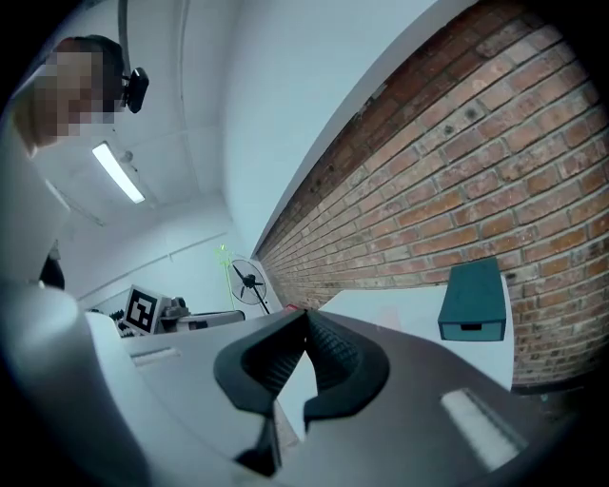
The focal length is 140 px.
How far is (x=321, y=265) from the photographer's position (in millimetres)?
1004

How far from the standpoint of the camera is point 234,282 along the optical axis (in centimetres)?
217.5

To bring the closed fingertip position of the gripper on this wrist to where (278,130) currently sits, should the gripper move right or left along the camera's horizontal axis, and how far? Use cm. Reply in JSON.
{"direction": "left", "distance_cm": 12.8}

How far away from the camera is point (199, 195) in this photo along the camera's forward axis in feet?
8.622

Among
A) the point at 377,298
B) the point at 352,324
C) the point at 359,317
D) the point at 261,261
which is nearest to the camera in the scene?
the point at 352,324

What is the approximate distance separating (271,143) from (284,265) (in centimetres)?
125.9

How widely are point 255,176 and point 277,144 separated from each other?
444mm

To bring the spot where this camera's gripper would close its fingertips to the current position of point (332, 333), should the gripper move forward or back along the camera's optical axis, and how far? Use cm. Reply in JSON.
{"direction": "back", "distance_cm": 3.3}

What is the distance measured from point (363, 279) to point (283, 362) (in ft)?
2.355

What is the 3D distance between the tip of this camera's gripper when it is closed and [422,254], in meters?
0.539

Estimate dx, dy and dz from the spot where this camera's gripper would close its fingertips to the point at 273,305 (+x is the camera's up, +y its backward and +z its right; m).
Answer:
(-1.203, -2.521, -0.617)

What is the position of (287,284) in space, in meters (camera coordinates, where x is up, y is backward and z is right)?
(-0.563, -1.805, -0.230)

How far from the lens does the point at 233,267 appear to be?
2.162 metres

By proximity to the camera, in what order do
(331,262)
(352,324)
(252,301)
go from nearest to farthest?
(352,324)
(331,262)
(252,301)

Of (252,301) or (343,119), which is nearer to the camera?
(343,119)

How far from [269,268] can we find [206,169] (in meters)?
2.116

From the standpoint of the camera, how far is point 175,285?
2085 millimetres

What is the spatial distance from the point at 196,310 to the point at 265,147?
2.913m

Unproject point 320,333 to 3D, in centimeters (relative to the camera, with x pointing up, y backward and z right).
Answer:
(-6.0, -8.4, 0.9)

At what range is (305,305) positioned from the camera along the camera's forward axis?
61.97 inches

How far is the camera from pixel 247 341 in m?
0.061

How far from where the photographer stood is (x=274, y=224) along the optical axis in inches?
55.64

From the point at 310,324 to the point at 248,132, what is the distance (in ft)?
3.990

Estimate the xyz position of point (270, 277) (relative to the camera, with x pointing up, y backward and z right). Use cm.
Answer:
(-62.7, -243.0, -60.9)

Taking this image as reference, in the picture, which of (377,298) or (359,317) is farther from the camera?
(377,298)

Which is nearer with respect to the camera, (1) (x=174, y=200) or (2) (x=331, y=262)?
(2) (x=331, y=262)

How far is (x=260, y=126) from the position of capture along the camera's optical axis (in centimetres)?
70.8
